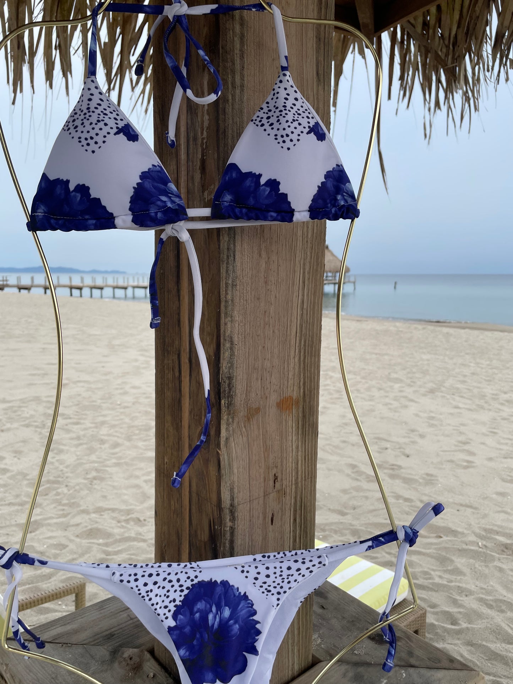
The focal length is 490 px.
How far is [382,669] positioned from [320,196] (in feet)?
3.27

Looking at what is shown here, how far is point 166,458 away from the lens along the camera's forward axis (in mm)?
1012

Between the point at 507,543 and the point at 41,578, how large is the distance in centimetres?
238

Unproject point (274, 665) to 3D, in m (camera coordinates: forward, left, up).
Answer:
(1.02, -0.04, -0.67)

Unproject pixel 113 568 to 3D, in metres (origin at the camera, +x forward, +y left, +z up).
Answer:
(0.81, 0.24, -0.38)

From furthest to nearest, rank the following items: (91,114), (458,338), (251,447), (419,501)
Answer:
1. (458,338)
2. (419,501)
3. (251,447)
4. (91,114)

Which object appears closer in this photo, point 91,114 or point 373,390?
point 91,114

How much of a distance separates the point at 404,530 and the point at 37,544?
7.50 ft

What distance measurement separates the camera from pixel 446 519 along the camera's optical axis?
2.94 metres

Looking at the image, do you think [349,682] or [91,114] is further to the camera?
[349,682]

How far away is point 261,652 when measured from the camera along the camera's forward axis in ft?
2.72

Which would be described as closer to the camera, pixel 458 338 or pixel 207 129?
pixel 207 129

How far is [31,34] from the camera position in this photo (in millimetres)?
1526

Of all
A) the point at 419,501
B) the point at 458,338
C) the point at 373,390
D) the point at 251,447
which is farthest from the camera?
the point at 458,338

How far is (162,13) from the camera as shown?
0.75m

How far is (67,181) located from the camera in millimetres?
701

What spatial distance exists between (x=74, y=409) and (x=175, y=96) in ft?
13.8

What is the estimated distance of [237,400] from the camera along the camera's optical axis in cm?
88

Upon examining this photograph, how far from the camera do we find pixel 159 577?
825mm

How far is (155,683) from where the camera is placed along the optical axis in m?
1.02

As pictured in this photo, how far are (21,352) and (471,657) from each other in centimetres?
617

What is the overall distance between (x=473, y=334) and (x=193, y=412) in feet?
32.4

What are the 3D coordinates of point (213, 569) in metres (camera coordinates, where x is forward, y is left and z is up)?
(0.84, 0.07, -0.39)
